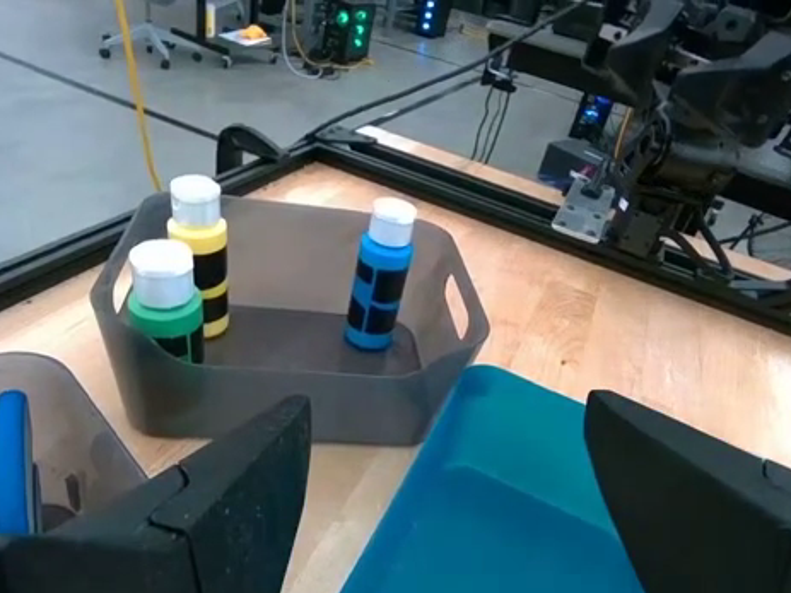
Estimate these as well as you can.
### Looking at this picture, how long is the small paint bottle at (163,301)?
5.2 cm

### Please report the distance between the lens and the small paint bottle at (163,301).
25.1 cm

